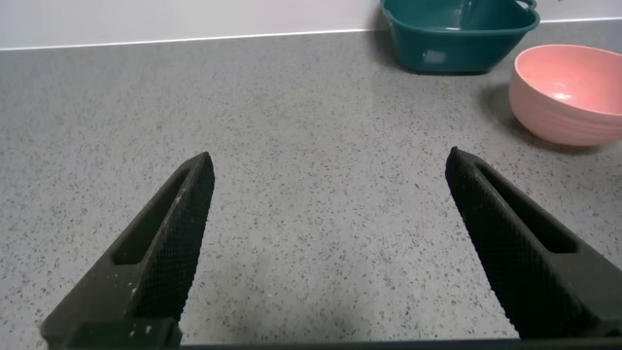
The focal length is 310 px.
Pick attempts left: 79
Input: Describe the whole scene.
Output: A speckled grey surface fills most of the view, with a plain white area behind it. A teal container and a pink bowl sit near the top right. Two black gripper fingers reach in from the bottom corners, with nothing between them.
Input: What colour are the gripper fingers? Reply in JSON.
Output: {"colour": "black"}
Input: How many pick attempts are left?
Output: There are 79 pick attempts left.
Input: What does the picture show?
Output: A black two-fingered gripper is held open over a speckled grey surface, with a pink bowl and a teal container near the top right.
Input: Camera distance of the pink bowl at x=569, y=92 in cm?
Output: 40.2 cm.
